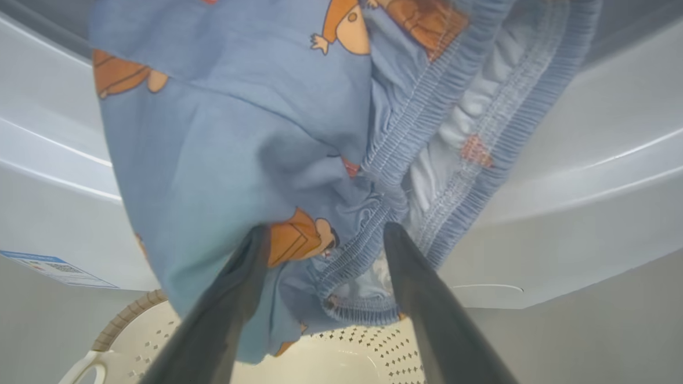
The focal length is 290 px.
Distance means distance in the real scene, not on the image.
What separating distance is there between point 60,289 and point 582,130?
567mm

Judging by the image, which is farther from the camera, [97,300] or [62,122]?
[97,300]

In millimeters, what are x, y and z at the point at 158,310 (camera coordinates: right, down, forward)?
(-157, 102, 239)

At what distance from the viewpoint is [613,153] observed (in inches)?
5.44

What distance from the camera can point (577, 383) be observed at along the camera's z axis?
340 mm

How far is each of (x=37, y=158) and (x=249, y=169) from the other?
14.5 cm

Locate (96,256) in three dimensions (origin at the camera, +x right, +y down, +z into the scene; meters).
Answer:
(-0.224, 0.059, 0.247)

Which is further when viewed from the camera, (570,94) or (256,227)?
(570,94)

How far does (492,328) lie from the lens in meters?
0.370

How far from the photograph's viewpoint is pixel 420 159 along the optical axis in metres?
0.109

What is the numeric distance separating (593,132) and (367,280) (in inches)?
5.16

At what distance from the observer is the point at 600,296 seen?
0.404 m

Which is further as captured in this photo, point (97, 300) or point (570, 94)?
point (97, 300)

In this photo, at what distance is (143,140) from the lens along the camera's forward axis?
0.285ft

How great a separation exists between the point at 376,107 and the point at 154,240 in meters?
0.088

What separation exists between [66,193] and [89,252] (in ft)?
0.385

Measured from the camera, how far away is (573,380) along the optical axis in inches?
13.42

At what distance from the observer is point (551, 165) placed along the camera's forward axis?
151 mm

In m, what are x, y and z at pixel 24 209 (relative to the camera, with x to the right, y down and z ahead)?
(-0.208, 0.012, 0.171)

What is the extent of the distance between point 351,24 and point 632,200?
18.0 centimetres

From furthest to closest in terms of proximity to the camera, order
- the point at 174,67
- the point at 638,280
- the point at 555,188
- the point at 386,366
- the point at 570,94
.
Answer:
1. the point at 638,280
2. the point at 386,366
3. the point at 555,188
4. the point at 570,94
5. the point at 174,67

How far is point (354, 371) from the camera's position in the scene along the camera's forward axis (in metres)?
0.333

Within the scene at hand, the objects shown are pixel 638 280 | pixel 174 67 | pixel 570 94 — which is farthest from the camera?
pixel 638 280
